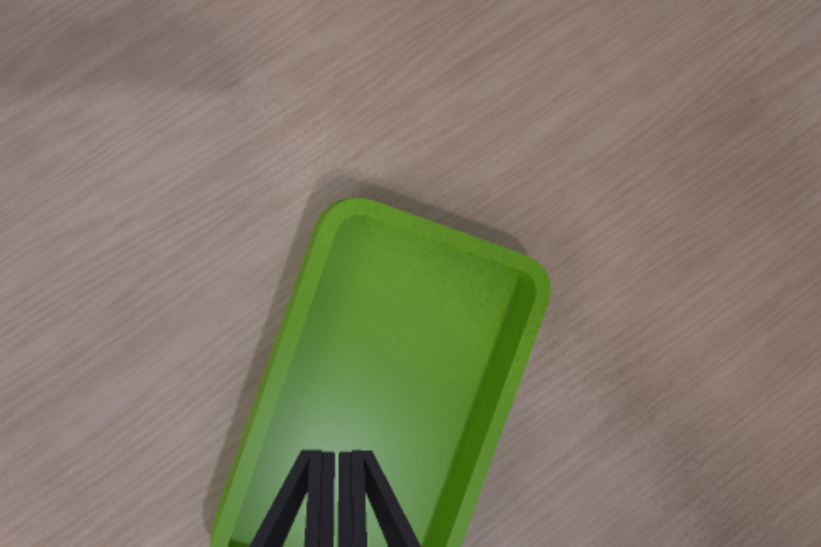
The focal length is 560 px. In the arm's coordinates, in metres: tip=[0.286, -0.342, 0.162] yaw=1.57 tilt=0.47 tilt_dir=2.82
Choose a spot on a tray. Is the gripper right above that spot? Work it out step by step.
Tray: pixel (390, 370)
Where the gripper would land: (291, 324)
Offset right in the picture ≈ 0.038 m
Offset up in the picture ≈ -0.021 m
Picture right, in the arm's axes = (cos(yaw), sin(yaw)) = (cos(1.57), sin(1.57)) = (0.001, 1.000)
Picture up, in the arm's axes = (-sin(yaw), cos(yaw)) = (-1.000, 0.001)
Move = offset right × picture right + offset up × picture up = 0.038 × (0.001, 1.000) + (-0.021) × (-1.000, 0.001) = (0.021, 0.038) m
Goal = tip + move = (0.286, -0.342) + (0.021, 0.038) = (0.307, -0.304) m
Length of the move = √(0.021² + 0.038²) = 0.043 m
Lined up (within 0.02 m)? 0.043 ≥ 0.02, so no
